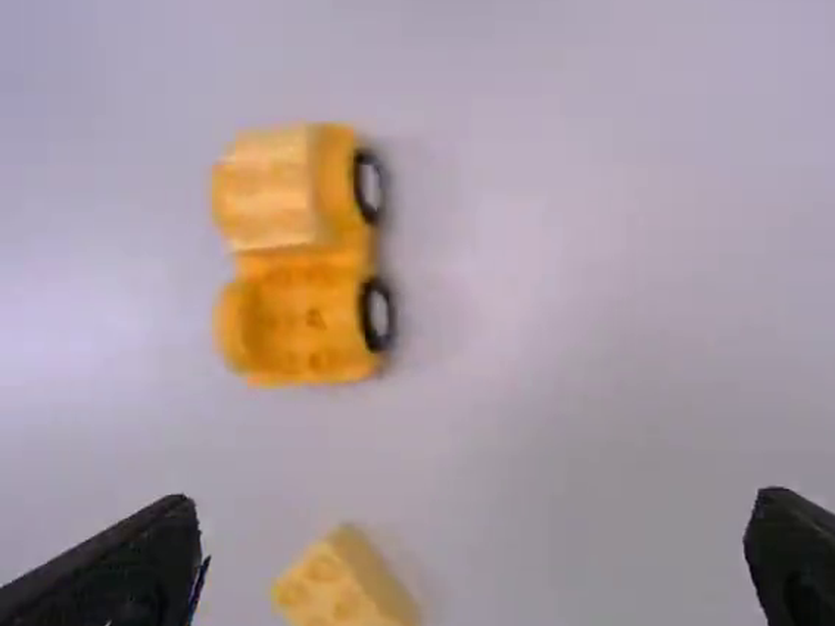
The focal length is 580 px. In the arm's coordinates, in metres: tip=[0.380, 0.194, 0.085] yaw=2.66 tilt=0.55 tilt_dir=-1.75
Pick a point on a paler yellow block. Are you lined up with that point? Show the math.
Paler yellow block: pixel (339, 597)
Going straight down, the gripper lands at: (537, 430)
Offset right in the picture ≈ -0.070 m
Offset up in the picture ≈ -0.059 m
Picture right, in the arm's axes = (cos(yaw), sin(yaw)) = (cos(2.66), sin(2.66)) = (-0.886, 0.463)
Picture up, in the arm's axes = (-sin(yaw), cos(yaw)) = (-0.463, -0.886)
Move = offset right × picture right + offset up × picture up = -0.070 × (-0.886, 0.463) + (-0.059) × (-0.463, -0.886) = (0.089, 0.020) m
Target = tip + move = (0.380, 0.194) + (0.089, 0.020) = (0.469, 0.214) m
Distance to move = √(0.089² + 0.020²) = 0.091 m
Lined up (within 0.02 m)? 0.091 ≥ 0.02, so no
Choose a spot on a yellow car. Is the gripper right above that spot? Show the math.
Yellow car: pixel (299, 192)
Going straight down, the gripper lands at: (537, 430)
Offset right in the picture ≈ -0.075 m
Offset up in the picture ≈ 0.083 m
Picture right, in the arm's axes = (cos(yaw), sin(yaw)) = (cos(2.66), sin(2.66)) = (-0.886, 0.463)
Picture up, in the arm's axes = (-sin(yaw), cos(yaw)) = (-0.463, -0.886)
Move = offset right × picture right + offset up × picture up = -0.075 × (-0.886, 0.463) + 0.083 × (-0.463, -0.886) = (0.028, -0.108) m
Target = tip + move = (0.380, 0.194) + (0.028, -0.108) = (0.408, 0.086) m
Distance to move = √(0.028² + (-0.108)²) = 0.112 m
Lined up (within 0.02 m)? 0.112 ≥ 0.02, so no
